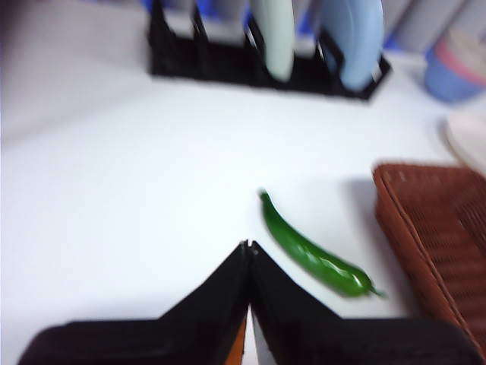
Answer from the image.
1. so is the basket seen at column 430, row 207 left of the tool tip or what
No.
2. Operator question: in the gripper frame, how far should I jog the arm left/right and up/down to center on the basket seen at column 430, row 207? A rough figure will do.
Right by 24 centimetres, down by 12 centimetres.
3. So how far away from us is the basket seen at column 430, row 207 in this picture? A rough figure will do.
46 centimetres.
